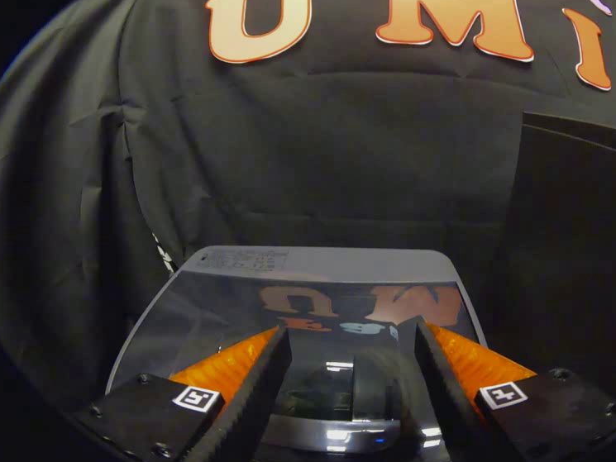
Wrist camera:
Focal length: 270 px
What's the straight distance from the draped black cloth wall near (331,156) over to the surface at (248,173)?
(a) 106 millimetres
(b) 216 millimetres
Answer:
b
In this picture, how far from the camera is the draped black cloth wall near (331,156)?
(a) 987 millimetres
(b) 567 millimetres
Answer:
b
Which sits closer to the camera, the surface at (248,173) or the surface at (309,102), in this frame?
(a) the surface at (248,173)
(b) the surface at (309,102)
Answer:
b
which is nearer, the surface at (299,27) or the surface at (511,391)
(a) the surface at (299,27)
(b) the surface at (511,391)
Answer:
b
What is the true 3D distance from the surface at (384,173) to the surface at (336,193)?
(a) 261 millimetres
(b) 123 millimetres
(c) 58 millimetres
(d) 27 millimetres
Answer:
b
